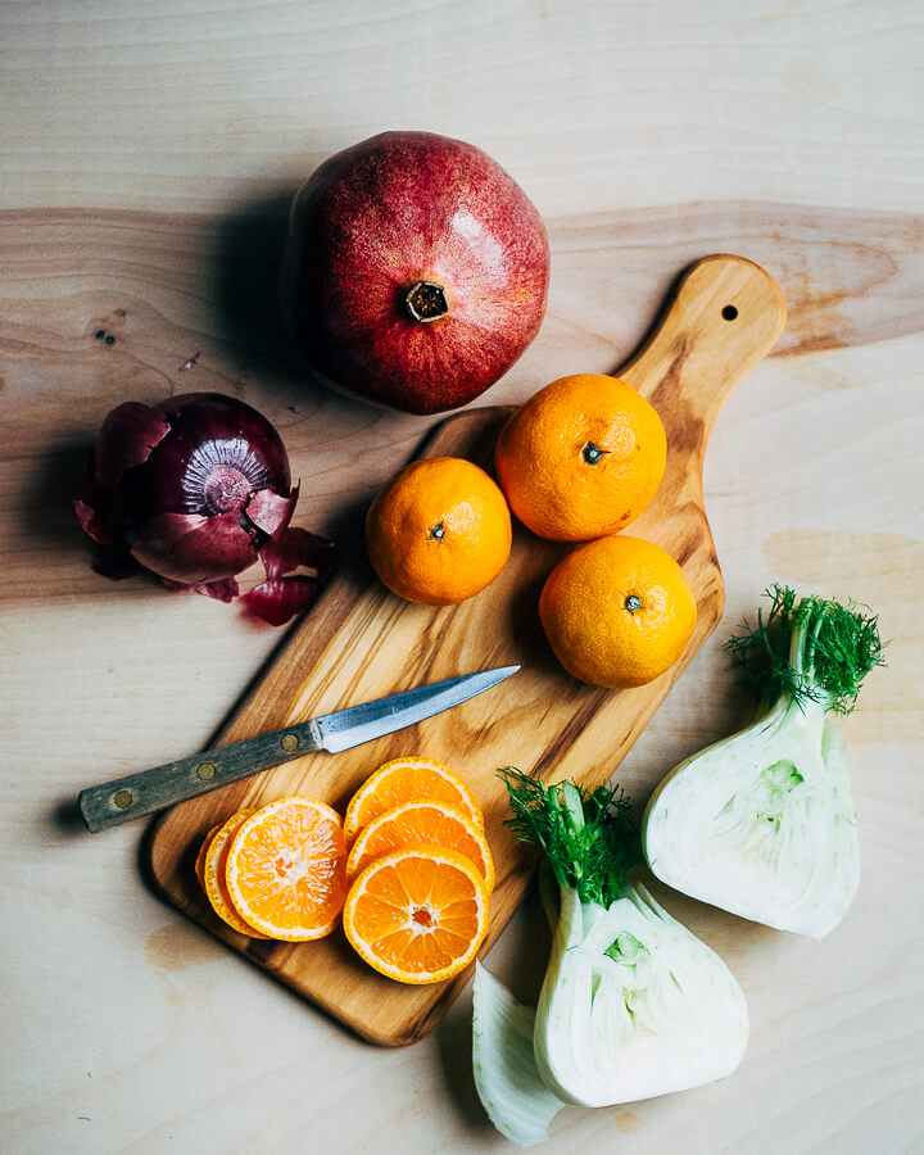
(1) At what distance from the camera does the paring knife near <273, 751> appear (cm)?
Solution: 56.0 cm
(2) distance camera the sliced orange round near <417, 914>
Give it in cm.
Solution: 54.3 cm
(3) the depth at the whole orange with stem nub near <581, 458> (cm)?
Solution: 51.7 cm
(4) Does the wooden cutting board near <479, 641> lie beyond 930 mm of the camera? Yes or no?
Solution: No
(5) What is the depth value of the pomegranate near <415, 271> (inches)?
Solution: 19.8 in
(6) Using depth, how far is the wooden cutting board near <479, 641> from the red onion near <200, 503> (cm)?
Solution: 13.3 cm
